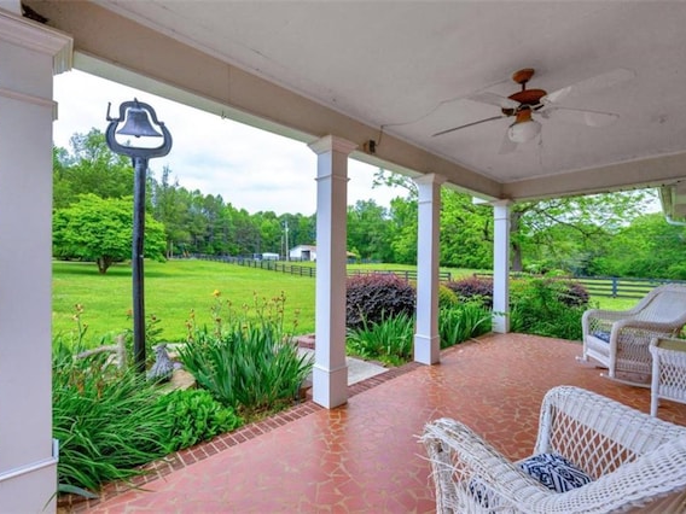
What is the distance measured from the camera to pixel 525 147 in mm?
4243

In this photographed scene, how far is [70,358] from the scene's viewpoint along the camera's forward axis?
2.54 m

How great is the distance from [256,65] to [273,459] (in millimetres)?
2791

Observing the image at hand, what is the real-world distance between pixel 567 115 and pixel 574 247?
8.86 m

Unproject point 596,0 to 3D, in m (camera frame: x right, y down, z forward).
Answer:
(1.34, -1.36, 1.84)

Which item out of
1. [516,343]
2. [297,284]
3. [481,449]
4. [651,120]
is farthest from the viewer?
[297,284]

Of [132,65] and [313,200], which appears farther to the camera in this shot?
[313,200]

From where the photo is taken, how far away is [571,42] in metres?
2.20

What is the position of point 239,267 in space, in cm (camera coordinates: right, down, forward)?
(-223, 22, 717)

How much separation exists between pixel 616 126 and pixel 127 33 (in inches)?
173

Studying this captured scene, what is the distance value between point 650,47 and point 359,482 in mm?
3344

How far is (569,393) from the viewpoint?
5.73ft

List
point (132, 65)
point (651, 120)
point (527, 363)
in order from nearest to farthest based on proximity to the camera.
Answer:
point (132, 65) → point (651, 120) → point (527, 363)

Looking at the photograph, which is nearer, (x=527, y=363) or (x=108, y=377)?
(x=108, y=377)

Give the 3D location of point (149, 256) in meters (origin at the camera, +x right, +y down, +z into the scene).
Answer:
(-2.65, -0.01, 4.49)

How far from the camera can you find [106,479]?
6.58 feet

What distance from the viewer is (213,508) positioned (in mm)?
1837

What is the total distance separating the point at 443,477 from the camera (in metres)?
1.42

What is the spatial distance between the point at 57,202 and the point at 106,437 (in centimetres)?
300

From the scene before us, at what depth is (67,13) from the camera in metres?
1.73

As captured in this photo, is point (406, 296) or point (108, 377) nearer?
point (108, 377)

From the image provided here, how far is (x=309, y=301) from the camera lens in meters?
7.13

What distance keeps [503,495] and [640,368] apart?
3731 mm
